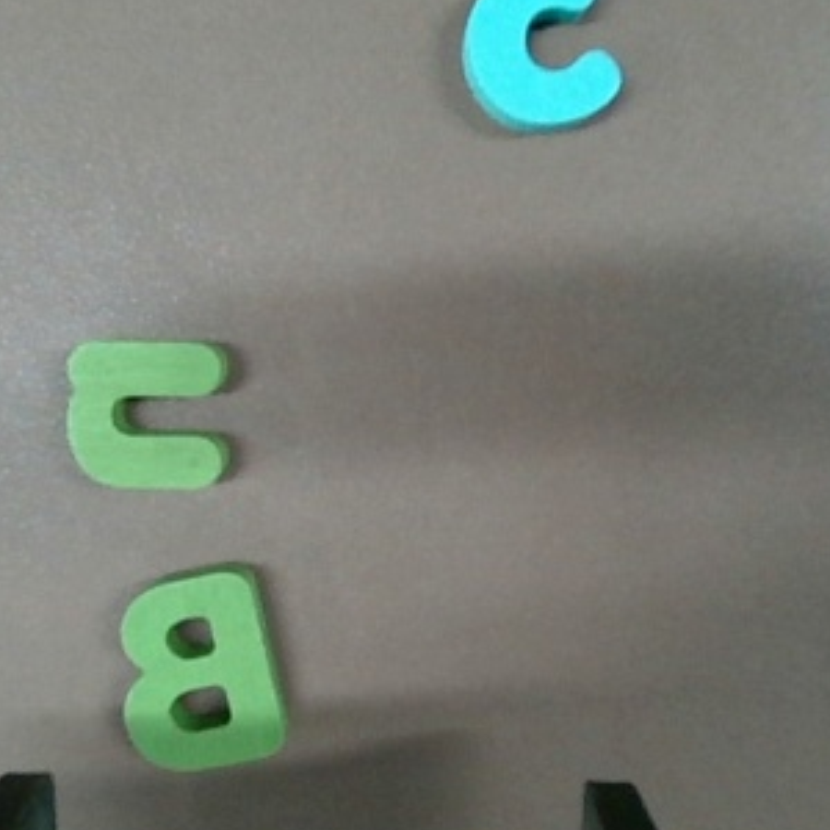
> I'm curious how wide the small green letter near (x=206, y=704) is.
0.023 meters
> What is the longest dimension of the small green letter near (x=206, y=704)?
0.032 meters
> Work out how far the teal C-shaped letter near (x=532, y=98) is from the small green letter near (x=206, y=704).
0.111 meters
